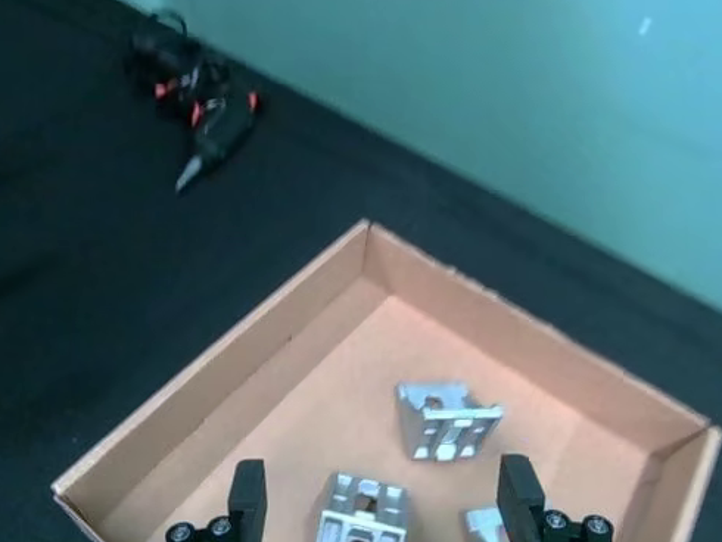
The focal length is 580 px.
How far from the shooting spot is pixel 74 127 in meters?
0.41

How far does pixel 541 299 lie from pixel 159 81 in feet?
1.03

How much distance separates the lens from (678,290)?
378mm

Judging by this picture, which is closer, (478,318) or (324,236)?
(478,318)

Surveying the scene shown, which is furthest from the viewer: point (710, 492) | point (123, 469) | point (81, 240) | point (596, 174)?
point (596, 174)

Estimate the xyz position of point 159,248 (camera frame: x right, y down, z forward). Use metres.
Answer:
(-0.122, -0.014, 0.349)

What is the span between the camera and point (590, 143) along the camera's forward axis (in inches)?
25.63

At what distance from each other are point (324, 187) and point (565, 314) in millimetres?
177

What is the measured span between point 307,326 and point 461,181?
0.17 meters

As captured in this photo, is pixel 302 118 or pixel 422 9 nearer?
pixel 302 118

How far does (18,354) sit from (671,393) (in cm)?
34.9

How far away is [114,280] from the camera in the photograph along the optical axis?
32.8 cm

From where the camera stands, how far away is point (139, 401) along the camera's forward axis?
0.920 feet

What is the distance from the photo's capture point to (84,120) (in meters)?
0.42

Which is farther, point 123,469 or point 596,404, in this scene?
point 596,404

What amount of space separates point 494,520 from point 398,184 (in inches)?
9.30

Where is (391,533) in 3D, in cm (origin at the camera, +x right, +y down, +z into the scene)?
(1.2, 10.3, 22.5)

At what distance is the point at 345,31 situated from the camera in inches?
30.36

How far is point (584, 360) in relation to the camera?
287 mm

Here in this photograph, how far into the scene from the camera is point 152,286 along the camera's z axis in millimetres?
328

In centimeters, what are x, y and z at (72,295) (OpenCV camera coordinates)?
(-16.1, 1.4, 31.7)

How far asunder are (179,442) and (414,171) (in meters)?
0.25

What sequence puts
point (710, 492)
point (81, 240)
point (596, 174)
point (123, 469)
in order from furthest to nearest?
point (596, 174) > point (81, 240) > point (710, 492) > point (123, 469)
